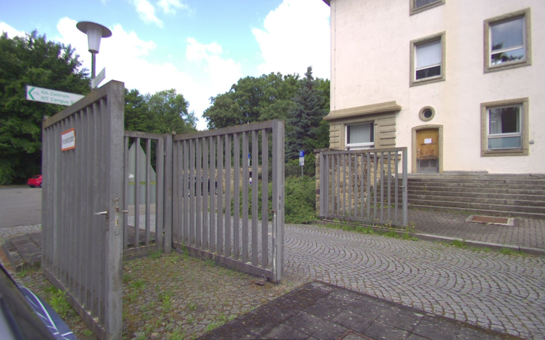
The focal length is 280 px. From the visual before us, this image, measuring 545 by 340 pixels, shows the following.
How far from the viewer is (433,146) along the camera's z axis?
13.5 meters

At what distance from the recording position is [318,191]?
11.6m

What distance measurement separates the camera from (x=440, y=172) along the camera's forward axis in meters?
13.2

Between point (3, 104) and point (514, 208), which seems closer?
point (514, 208)

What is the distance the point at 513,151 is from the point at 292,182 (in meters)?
8.98

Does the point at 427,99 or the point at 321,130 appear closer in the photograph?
the point at 427,99

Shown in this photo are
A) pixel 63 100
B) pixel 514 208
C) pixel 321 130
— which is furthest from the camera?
pixel 321 130

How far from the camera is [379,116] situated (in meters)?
15.1

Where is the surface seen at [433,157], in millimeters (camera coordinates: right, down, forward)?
(7887, -548, 13512)

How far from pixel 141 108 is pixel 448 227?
2170 inches

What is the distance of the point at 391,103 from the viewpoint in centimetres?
1466

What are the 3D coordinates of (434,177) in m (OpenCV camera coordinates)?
(7.49, 0.37, 12.74)

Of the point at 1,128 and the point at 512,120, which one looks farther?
the point at 1,128

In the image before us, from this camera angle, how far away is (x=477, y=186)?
10.5 meters

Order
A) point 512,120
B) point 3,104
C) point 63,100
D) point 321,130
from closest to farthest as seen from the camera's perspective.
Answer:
point 63,100, point 512,120, point 321,130, point 3,104

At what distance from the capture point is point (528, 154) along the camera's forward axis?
36.5 ft

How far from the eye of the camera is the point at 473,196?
10086 millimetres

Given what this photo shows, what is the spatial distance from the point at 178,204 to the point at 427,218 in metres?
7.79

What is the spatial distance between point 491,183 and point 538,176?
181 centimetres

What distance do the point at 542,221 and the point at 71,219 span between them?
1449 centimetres

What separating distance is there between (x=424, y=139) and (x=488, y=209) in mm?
5221

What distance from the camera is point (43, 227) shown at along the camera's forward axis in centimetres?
824

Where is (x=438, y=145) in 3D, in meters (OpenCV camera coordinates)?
(8.03, -1.07, 13.38)
